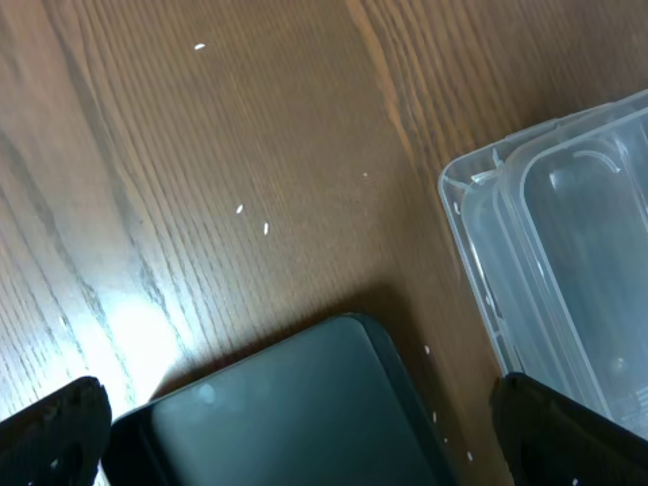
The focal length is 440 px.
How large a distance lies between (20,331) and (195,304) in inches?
4.74

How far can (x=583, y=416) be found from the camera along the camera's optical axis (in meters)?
0.07

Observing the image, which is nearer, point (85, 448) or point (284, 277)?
point (85, 448)

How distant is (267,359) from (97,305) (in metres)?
0.12

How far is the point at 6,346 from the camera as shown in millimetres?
282

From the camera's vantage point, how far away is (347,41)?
295mm

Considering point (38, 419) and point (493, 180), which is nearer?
point (38, 419)

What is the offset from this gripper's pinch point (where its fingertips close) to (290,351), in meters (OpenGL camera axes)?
(-0.016, -0.039, -0.198)

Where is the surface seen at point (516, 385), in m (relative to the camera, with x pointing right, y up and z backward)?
(0.037, -0.028, -0.087)

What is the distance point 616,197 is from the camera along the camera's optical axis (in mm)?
303

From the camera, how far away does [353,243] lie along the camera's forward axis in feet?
0.97

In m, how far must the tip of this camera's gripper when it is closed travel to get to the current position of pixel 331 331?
0.20

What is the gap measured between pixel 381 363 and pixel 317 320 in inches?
2.02

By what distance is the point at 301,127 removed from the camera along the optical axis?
29.4 centimetres

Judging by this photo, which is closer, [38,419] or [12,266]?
[38,419]

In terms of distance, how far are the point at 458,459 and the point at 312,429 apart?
4.00 inches

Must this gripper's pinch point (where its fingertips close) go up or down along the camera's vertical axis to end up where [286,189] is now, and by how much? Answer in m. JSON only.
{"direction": "up", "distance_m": 0.070}

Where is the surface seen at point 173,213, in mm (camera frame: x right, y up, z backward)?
(-101, 19, -288)

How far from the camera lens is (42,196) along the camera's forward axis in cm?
28.2

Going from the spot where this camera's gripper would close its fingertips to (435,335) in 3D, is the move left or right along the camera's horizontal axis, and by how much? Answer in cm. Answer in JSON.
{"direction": "right", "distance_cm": 8.1}

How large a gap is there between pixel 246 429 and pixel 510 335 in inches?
7.45

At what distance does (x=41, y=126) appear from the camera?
0.924 ft

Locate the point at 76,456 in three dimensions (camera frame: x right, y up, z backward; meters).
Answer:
(-0.049, -0.042, -0.082)

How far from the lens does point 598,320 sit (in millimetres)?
304

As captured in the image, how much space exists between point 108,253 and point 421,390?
23.1cm
